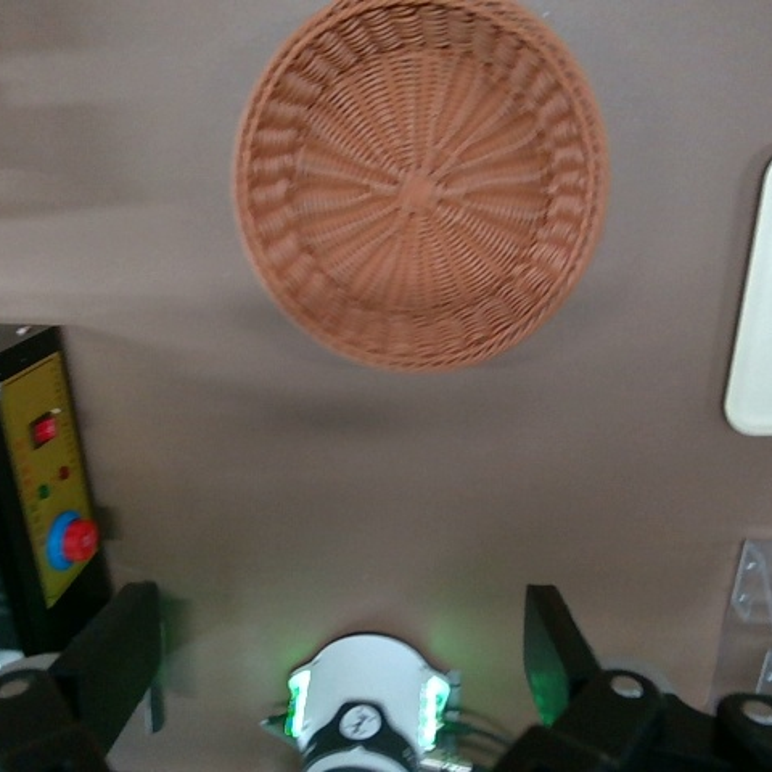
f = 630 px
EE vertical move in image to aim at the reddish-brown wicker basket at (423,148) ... Up.
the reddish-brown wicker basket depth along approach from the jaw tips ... 15.3 inches.
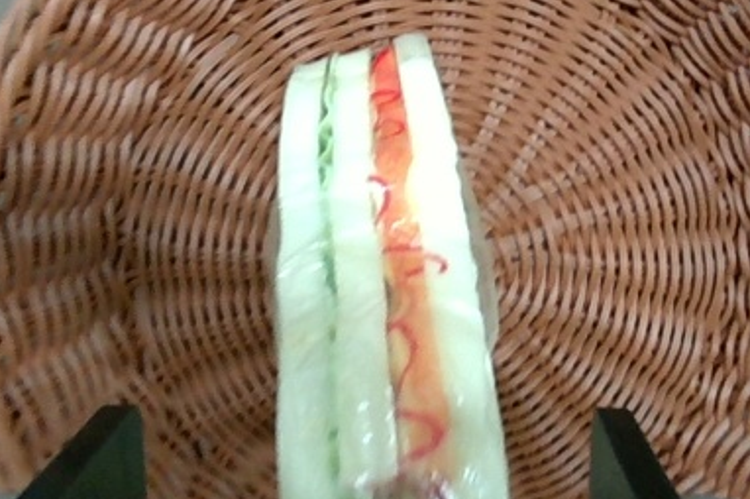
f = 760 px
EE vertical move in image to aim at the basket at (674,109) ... Up.
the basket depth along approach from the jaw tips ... 4.5 inches.
